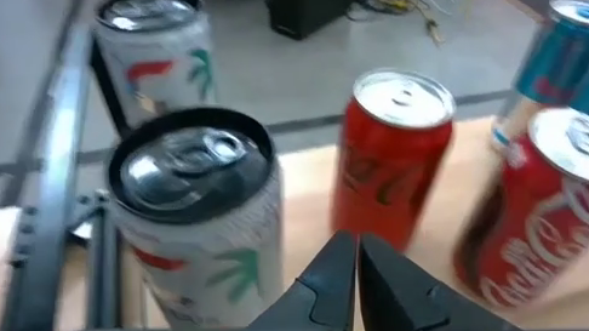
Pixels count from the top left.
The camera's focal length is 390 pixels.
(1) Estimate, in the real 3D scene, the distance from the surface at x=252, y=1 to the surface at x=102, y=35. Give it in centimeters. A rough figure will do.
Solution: 282 centimeters
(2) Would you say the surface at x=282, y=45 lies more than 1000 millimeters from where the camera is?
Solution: Yep
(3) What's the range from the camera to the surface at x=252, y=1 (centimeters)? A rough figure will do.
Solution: 280 centimeters
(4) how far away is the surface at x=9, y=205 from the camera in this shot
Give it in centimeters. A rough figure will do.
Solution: 147 centimeters
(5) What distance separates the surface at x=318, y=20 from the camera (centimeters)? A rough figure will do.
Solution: 245 centimeters
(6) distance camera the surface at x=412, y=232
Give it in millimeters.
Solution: 260 millimeters
